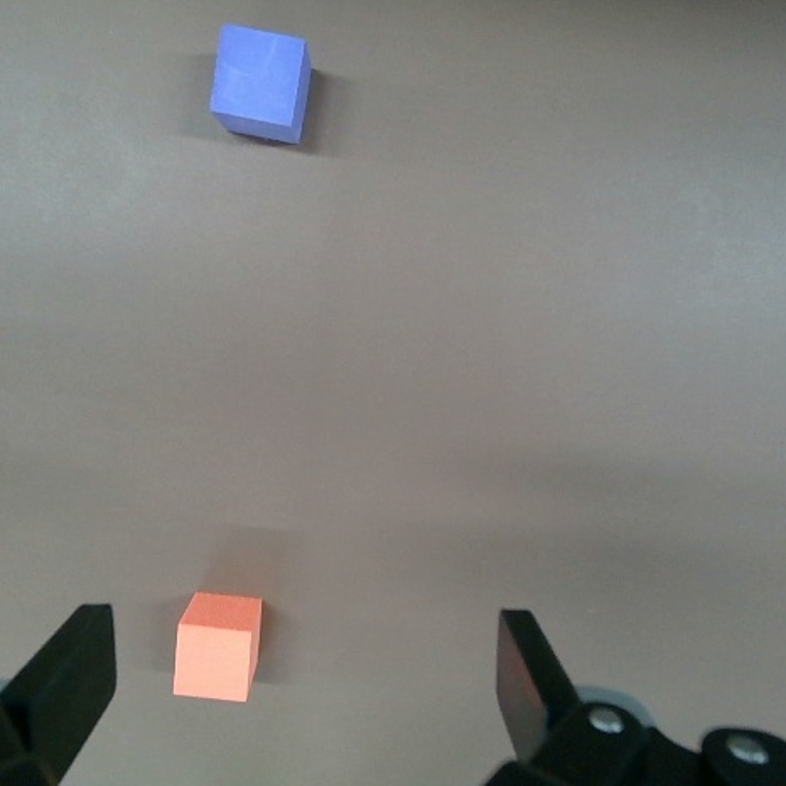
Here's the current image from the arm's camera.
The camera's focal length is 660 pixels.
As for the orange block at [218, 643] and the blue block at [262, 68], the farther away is the orange block.
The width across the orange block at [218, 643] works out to 6 centimetres.
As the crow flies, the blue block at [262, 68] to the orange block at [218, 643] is 44 centimetres.
